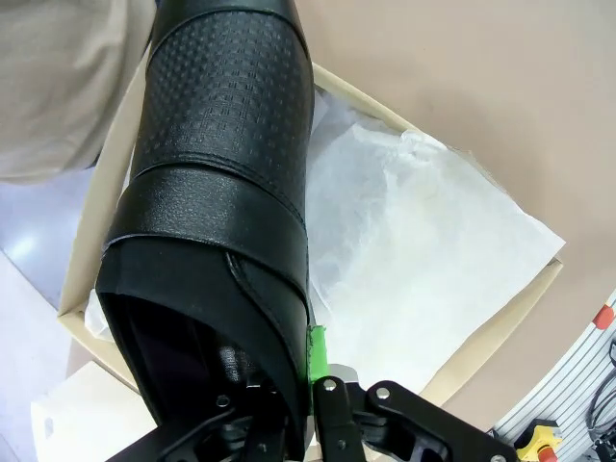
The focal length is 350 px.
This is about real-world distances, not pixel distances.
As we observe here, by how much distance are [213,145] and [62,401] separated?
0.515 meters

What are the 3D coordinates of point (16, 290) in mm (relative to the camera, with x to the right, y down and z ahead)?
(-1965, 346, 1754)

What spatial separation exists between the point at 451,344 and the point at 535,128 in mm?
245

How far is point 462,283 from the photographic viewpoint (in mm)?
277

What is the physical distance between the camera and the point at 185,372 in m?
0.115

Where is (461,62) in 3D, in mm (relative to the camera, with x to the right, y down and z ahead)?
(151, -175, 292)

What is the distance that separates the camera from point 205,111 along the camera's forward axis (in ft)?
0.324

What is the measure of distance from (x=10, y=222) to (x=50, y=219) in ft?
1.567

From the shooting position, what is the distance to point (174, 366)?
11.3 cm

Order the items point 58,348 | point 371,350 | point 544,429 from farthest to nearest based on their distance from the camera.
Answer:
point 58,348 → point 544,429 → point 371,350

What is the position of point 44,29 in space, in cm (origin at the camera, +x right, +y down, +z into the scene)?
(-27.3, -21.7, 23.8)

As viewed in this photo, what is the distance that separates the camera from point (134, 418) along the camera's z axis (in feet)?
1.431

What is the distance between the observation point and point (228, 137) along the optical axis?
98 mm

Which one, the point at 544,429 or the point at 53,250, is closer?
the point at 544,429

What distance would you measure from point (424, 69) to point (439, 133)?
6.5 cm

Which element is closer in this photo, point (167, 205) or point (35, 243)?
point (167, 205)

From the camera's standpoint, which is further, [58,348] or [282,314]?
[58,348]

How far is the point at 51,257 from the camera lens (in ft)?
5.439

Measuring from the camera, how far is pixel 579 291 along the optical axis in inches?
13.28

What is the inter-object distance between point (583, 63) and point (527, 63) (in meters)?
0.081

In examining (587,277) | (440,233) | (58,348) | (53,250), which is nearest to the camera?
(440,233)

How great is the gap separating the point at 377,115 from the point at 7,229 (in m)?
2.494

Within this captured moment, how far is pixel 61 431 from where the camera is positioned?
33.4 centimetres
